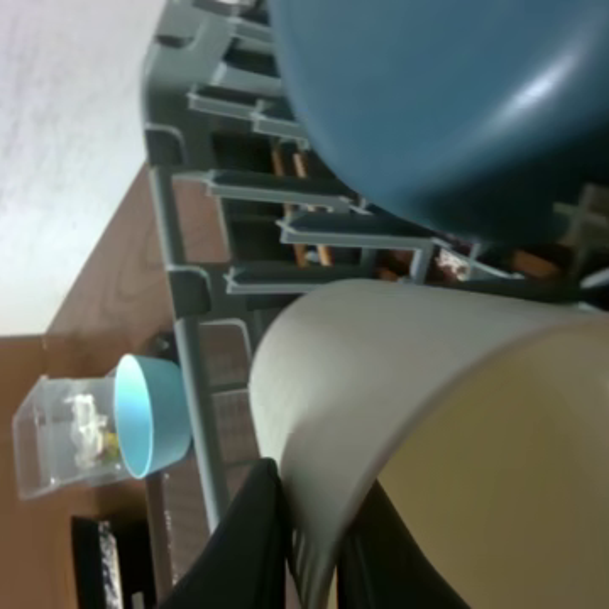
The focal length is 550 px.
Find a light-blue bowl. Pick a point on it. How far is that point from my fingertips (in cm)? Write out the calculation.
Where the fingertips would meet: at (301, 503), depth ≈ 9.5 cm
Light-blue bowl: at (151, 400), depth ≈ 49.7 cm
Ahead = object depth - fingertip depth = 49.7 - 9.5 = 40.2 cm
Right of the fingertips ≈ -13.7 cm
Down from the fingertips ≈ 5.4 cm
Straight-line distance = √(ahead² + right² + down²) = √(40.2² + (-13.7)² + 5.4²) = 42.8 cm
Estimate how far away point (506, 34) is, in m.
0.12
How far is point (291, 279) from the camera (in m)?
0.27
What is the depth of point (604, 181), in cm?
12.8
